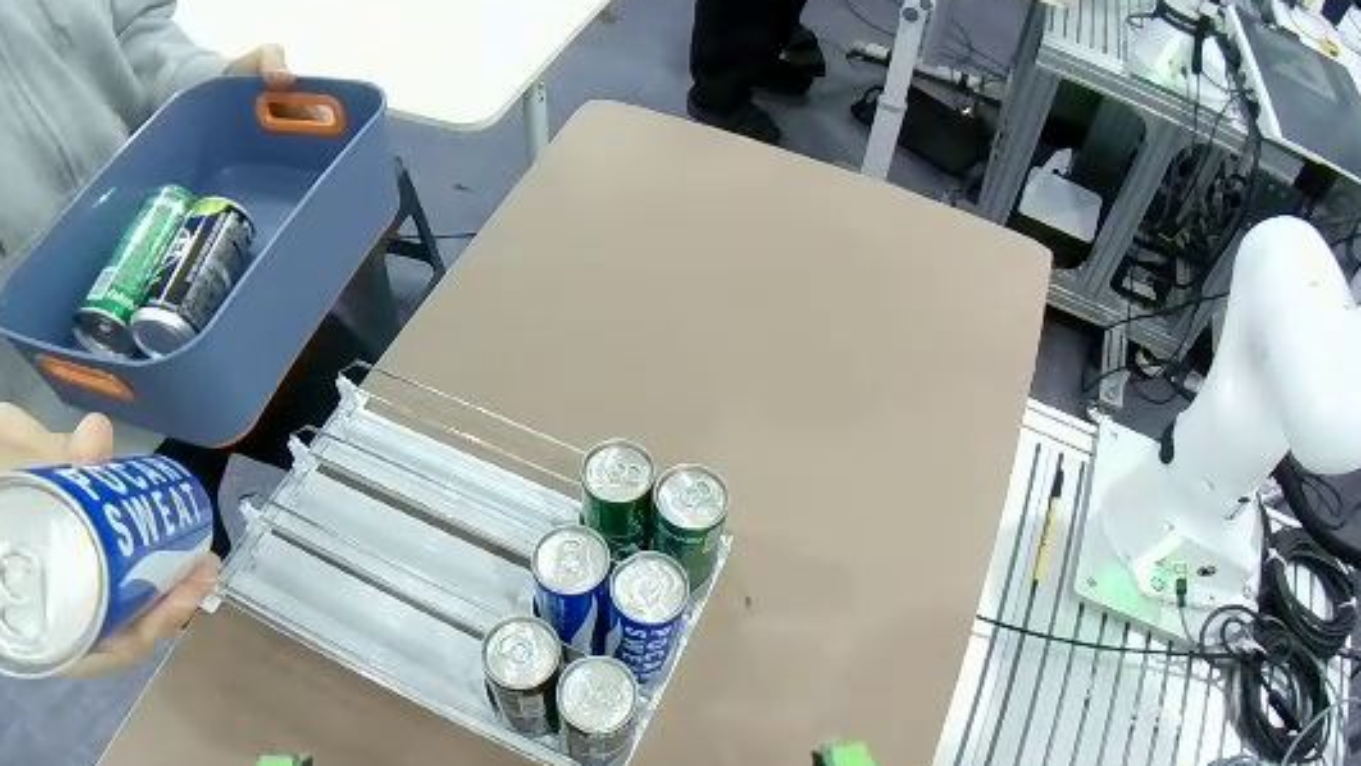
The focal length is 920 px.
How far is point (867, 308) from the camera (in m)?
0.91
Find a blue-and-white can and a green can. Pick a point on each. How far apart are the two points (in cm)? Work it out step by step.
Blue-and-white can: at (572, 557), depth ≈ 60.3 cm
Green can: at (693, 498), depth ≈ 62.3 cm
Difference across the image ≈ 9.0 cm
Depth difference = 62.3 - 60.3 = 2.0 cm
Straight-line distance = √(difference across the image² + depth difference²) = √(9.0² + 2.0²) = 9.2 cm
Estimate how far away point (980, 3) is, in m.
3.02
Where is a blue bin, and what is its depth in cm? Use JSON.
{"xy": [201, 395], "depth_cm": 52.6}
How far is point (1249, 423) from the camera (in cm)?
68.5
